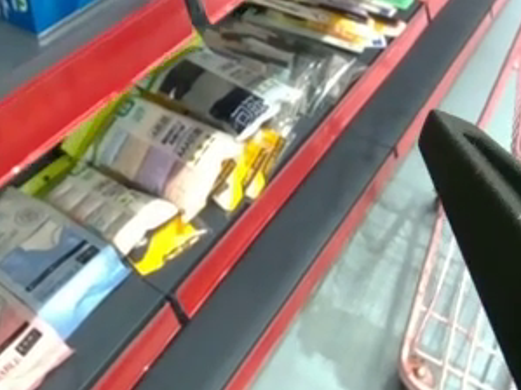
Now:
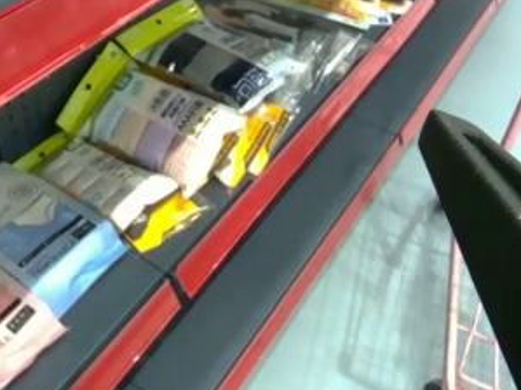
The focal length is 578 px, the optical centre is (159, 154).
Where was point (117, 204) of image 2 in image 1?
[119, 229]
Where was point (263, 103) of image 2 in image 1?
[260, 130]
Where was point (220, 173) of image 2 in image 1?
[218, 197]
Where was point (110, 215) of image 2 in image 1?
[113, 239]
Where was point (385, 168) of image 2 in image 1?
[379, 184]
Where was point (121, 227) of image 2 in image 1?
[123, 251]
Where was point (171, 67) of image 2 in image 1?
[172, 93]
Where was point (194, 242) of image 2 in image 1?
[193, 265]
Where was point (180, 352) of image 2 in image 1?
[180, 365]
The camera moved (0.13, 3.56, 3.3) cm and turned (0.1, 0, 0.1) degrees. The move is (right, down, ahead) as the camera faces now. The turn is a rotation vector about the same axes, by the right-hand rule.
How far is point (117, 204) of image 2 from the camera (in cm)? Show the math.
Same point in image 1: (119, 229)
Lens distortion: small
With the camera's turn undone = (119, 229) rotated by (-0.1, 0, -0.1) degrees = (119, 230)
Disparity in y = 230 - 204 = 26 px
Pixels from centre = 230 - 154 = 76 px
Depth = (focal length * move down - pixels from centre * move ahead) / disparity = (578 * 3.56 - 76 * 3.3) / 26 = (2057.68 - 250.8) / 26 = 1806.88 / 26 = 69.5 cm
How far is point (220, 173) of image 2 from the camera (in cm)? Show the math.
Same point in image 1: (218, 197)
Lens distortion: small
With the camera's turn undone = (218, 197) rotated by (-0.1, 0, -0.1) degrees = (218, 198)
Disparity in y = 198 - 173 = 25 px
Pixels from centre = 198 - 154 = 44 px
Depth = (focal length * move down - pixels from centre * move ahead) / disparity = (578 * 3.56 - 44 * 3.3) / 25 = (2057.68 - 145.2) / 25 = 1912.48 / 25 = 76.5 cm
